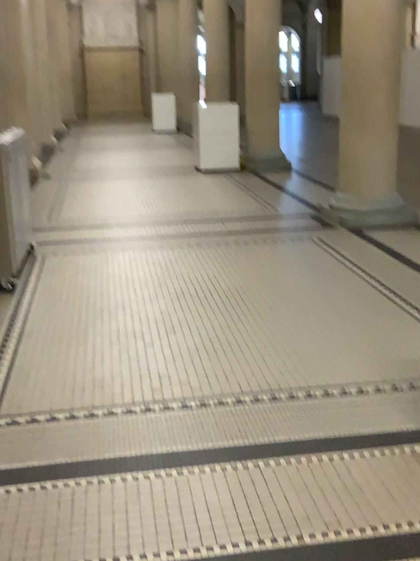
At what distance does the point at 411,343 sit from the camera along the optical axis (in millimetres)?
3639

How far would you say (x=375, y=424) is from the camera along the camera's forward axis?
2809 millimetres

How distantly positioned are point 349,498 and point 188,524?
1.79 ft

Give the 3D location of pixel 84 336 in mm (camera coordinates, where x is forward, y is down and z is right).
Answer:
(3805, 306, -685)

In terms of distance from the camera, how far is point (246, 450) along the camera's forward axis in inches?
105

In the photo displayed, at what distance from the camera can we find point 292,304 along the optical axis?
14.0 ft

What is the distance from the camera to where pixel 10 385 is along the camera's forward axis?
3.24m

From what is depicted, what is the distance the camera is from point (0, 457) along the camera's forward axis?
265cm

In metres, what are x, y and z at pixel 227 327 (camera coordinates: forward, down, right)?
(3.91, 0.26, 0.10)

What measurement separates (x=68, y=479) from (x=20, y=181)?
8.62 feet

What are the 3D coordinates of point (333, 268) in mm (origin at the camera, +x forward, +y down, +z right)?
(4943, -84, 880)

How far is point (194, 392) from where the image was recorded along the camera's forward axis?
3135mm

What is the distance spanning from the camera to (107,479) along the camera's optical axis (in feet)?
8.19

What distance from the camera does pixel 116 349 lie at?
11.9ft
